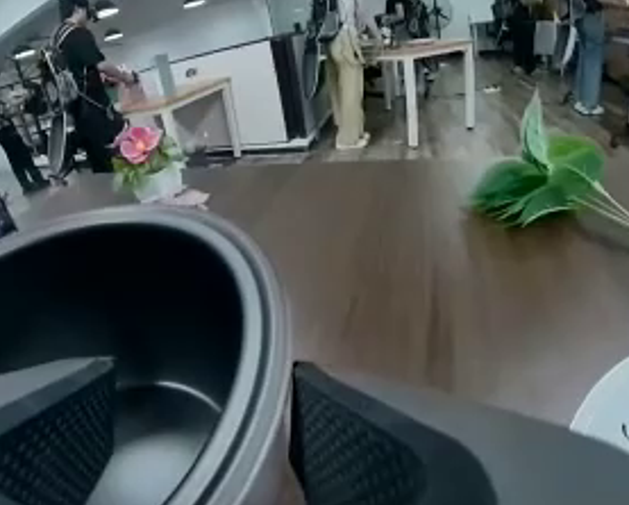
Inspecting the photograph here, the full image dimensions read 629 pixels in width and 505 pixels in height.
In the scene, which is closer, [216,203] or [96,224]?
[96,224]

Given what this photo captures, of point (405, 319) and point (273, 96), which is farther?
point (273, 96)

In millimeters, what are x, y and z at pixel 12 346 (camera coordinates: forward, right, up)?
(130, -147, -56)

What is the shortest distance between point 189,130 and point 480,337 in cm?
312.1

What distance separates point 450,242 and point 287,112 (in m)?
2.632

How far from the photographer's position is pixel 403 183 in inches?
19.61

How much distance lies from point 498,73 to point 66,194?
573.3cm

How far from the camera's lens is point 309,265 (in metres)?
0.365

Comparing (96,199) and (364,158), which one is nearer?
(96,199)

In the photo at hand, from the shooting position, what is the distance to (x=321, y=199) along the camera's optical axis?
0.485 meters

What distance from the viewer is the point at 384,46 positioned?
246.1 centimetres

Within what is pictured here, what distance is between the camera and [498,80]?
4.325 m

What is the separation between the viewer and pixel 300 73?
2.609 metres

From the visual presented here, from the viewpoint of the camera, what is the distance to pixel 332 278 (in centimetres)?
34.4

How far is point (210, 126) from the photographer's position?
2845 mm

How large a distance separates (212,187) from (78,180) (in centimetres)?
46.3

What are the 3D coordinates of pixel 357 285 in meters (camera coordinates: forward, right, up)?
(0.333, 0.040, -0.031)
